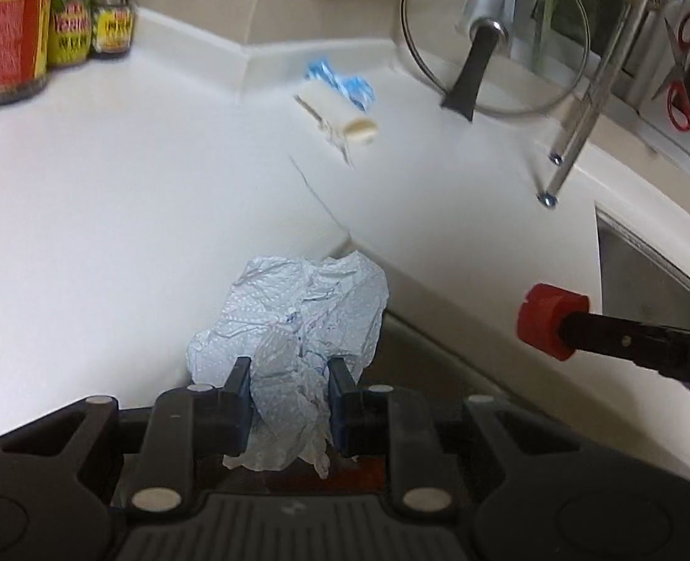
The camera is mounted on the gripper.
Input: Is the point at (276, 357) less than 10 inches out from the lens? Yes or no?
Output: yes
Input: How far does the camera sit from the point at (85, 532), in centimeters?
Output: 4.9 centimeters
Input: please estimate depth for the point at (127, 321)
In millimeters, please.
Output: 224 millimeters
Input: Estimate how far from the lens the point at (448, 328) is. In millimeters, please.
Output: 341 millimeters
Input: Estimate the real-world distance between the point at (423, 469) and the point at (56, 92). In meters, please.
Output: 0.481 meters
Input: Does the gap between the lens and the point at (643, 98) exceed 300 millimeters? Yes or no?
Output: yes
